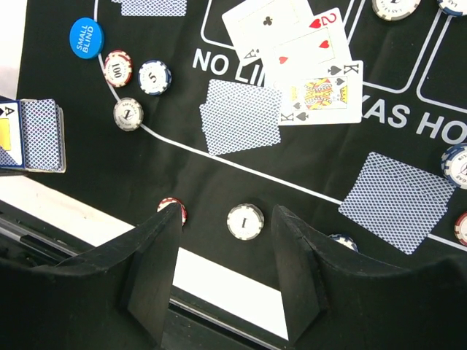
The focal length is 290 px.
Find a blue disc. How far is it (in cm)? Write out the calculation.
Location: (86, 34)
Opposite edges: (86, 17), (86, 58)
Span in the image = 58 - 17 = 41 px
Actual span ≈ 5.0 cm
Distance = focal length · actual span / span in the image = 290 · 5.0 / 41 = 35.4 cm
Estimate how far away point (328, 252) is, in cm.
8.5
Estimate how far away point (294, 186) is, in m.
0.325
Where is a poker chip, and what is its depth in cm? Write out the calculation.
Location: (245, 219)
Opposite edges: (245, 203), (245, 240)
Span in the image = 240 - 203 = 37 px
Actual span ≈ 4.2 cm
Distance = focal length · actual span / span in the image = 290 · 4.2 / 37 = 32.9 cm
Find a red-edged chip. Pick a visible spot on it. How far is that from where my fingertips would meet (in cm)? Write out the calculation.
Where the fingertips would meet: pixel (226, 210), depth ≈ 14.9 cm
Red-edged chip: pixel (461, 224), depth ≈ 27.9 cm
Ahead = object depth - fingertip depth = 27.9 - 14.9 = 13.0 cm
Right of the fingertips ≈ 22.9 cm
Down from the fingertips ≈ 3.1 cm
Straight-line distance = √(ahead² + right² + down²) = √(13.0² + 22.9² + 3.1²) = 26.5 cm
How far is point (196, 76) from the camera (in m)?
0.338
